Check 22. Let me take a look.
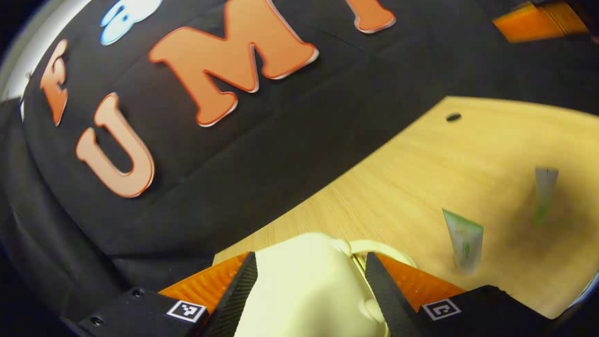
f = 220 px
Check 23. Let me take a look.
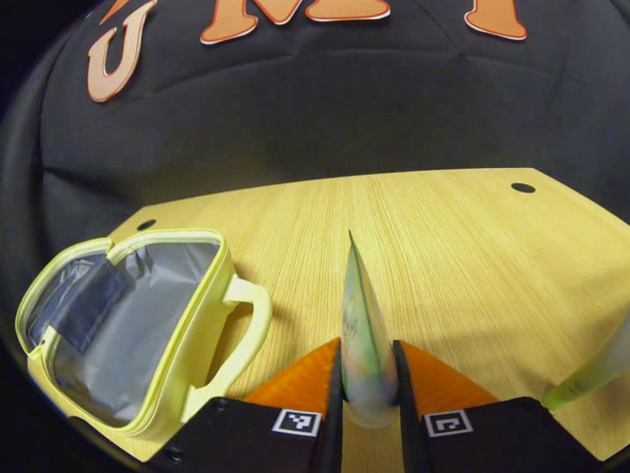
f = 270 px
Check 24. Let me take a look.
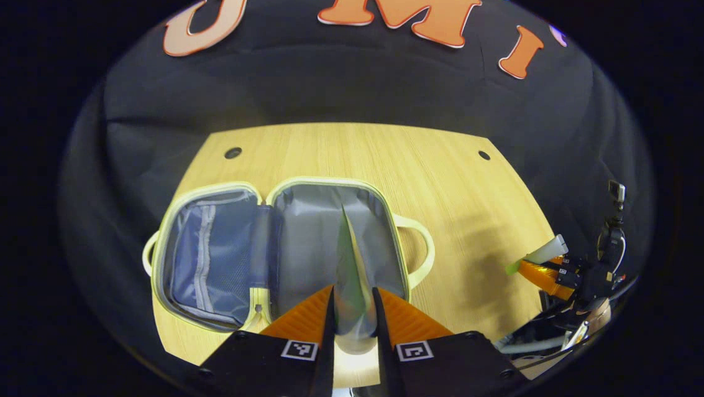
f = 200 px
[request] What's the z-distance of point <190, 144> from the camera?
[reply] 54.1 cm
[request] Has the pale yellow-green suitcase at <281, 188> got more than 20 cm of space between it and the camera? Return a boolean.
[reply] true
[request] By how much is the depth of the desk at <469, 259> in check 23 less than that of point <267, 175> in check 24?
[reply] 21.0 cm
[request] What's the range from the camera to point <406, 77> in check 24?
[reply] 45.4 cm
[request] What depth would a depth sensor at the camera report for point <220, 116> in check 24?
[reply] 48.0 cm
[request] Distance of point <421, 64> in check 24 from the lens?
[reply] 40.7 cm
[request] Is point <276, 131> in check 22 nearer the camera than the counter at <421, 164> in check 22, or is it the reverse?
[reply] the counter at <421, 164> in check 22
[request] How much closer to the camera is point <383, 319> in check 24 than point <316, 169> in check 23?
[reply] 47.7 cm
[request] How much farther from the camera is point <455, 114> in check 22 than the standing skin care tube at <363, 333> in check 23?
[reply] 45.1 cm
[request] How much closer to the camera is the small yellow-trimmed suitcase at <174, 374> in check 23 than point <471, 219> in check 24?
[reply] 29.9 cm
